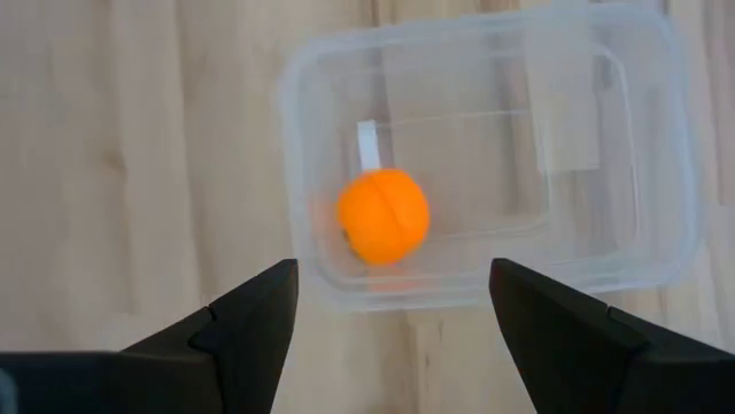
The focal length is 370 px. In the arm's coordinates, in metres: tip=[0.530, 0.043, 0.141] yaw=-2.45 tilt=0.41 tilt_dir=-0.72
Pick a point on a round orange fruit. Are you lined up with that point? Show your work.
Round orange fruit: at (381, 216)
Going straight down, the gripper lands at: (398, 252)
Error right in the picture: about -0.008 m
Error up in the picture: about 0.018 m
Picture right, in the arm's axes = (cos(yaw), sin(yaw)) = (cos(-2.45), sin(-2.45)) = (-0.770, -0.638)
Picture up, in the arm's axes = (-sin(yaw), cos(yaw)) = (0.638, -0.770)
Move = error right * picture right + error up * picture up = -0.008 * (-0.770, -0.638) + 0.018 * (0.638, -0.770) = (0.018, -0.009) m
Goal = tip + move = (0.530, 0.043) + (0.018, -0.009) = (0.548, 0.034) m
Distance to move = sqrt(0.018^2 + (-0.009)^2) = 0.02012 m
Lined up (within 0.02 m)? 0.02012 >= 0.02, so no
